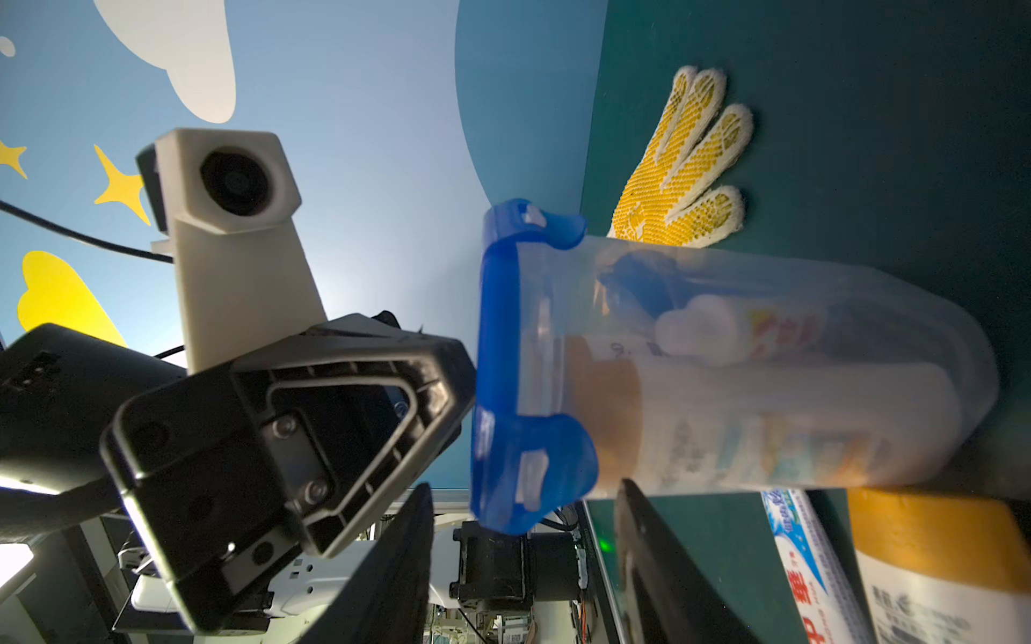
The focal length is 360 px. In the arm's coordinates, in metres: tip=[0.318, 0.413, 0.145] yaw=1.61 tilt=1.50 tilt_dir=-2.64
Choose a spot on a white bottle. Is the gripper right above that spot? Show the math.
White bottle: at (754, 424)
Spot straight below the gripper: (518, 508)
Error right in the image: about 0.023 m
Error up in the image: about 0.016 m
Image right, in the arm's axes = (cos(yaw), sin(yaw)) = (cos(1.61), sin(1.61)) = (-0.039, 0.999)
Image up, in the arm's axes = (-sin(yaw), cos(yaw)) = (-0.999, -0.039)
Move = error right * image right + error up * image up = 0.023 * (-0.039, 0.999) + 0.016 * (-0.999, -0.039) = (-0.017, 0.022) m
New position = tip + move = (0.318, 0.413) + (-0.017, 0.022) = (0.301, 0.435) m
Distance to move = sqrt((-0.017)^2 + 0.022^2) = 0.028 m
Lined up (within 0.02 m)? 0.028 >= 0.02, so no
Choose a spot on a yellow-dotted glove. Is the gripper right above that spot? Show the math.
Yellow-dotted glove: at (686, 167)
Spot straight below the gripper: (518, 508)
Error right in the image: about -0.028 m, after correcting for the viewing angle (in raw pixels, the point is right of the landing spot)
Error up in the image: about 0.207 m
Image right, in the arm's axes = (cos(yaw), sin(yaw)) = (cos(1.61), sin(1.61)) = (-0.039, 0.999)
Image up, in the arm's axes = (-sin(yaw), cos(yaw)) = (-0.999, -0.039)
Move = error right * image right + error up * image up = -0.028 * (-0.039, 0.999) + 0.207 * (-0.999, -0.039) = (-0.206, -0.036) m
New position = tip + move = (0.318, 0.413) + (-0.206, -0.036) = (0.112, 0.377) m
Distance to move = sqrt((-0.206)^2 + (-0.036)^2) = 0.209 m
Lined up (within 0.02 m)? 0.209 >= 0.02, so no
